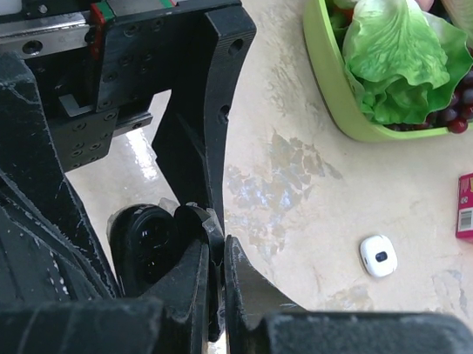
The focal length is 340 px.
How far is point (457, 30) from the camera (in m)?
0.370
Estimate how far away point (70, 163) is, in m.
0.178
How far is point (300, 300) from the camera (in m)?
0.429
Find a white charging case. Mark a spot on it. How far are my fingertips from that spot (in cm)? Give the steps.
Where the fingertips would meet: pixel (217, 243), depth ~ 14.9 cm
White charging case: pixel (379, 255), depth ~ 45.2 cm
Ahead = object depth - fingertip depth = 45.2 - 14.9 = 30.3 cm
Right of the fingertips ~ 21.2 cm
Down from the fingertips ~ 5.3 cm
Distance = sqrt(ahead**2 + right**2 + down**2) = sqrt(30.3**2 + 21.2**2 + 5.3**2) = 37.4 cm
